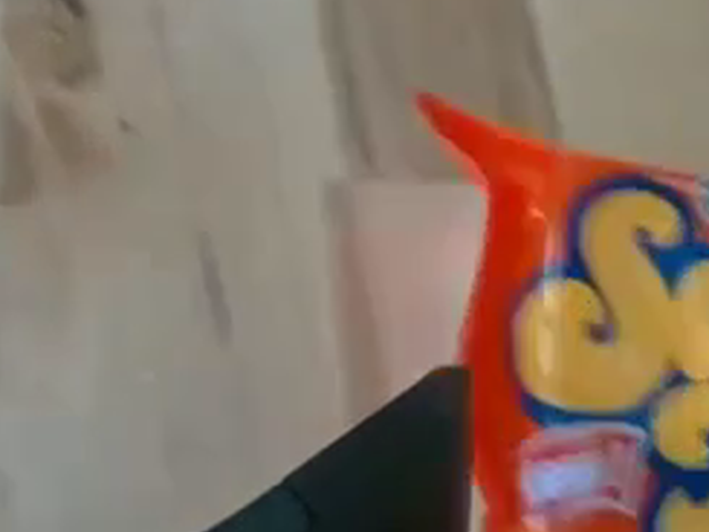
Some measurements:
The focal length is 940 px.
What's the camera depth reading for the point at (x=380, y=67), in cm? Use a full sentence.
The scene depth at the point at (x=380, y=67) is 16.1 cm.

Give the depth of the point at (x=53, y=374) relative to the camera. Give it in cm. Use a full sentence.
From the lens, the point at (x=53, y=374) is about 13.1 cm away.

Now determine: the point at (x=522, y=305) or the point at (x=441, y=169), which is farther from the camera? Use a full sentence.
Between the point at (x=522, y=305) and the point at (x=441, y=169), the object deeper in the scene is the point at (x=441, y=169).

From this vantage point, how far off is the point at (x=499, y=385), in cm? Use a full sentence.
The photo places the point at (x=499, y=385) at a depth of 11.6 cm.

Quick one: depth of the point at (x=308, y=96), in cm? Use a full sentence.
The point at (x=308, y=96) sits 15.6 cm from the camera.

Camera-to-point at (x=253, y=44) range, in cm? Use a full sentence.
The camera's distance to the point at (x=253, y=44) comes out to 15.8 cm.

If you stretched a string from the point at (x=522, y=305) straight to the point at (x=308, y=96), how long would it be, in cm? Use a full sentence.
Taking depth into account, the point at (x=522, y=305) and the point at (x=308, y=96) are 5.7 cm apart.

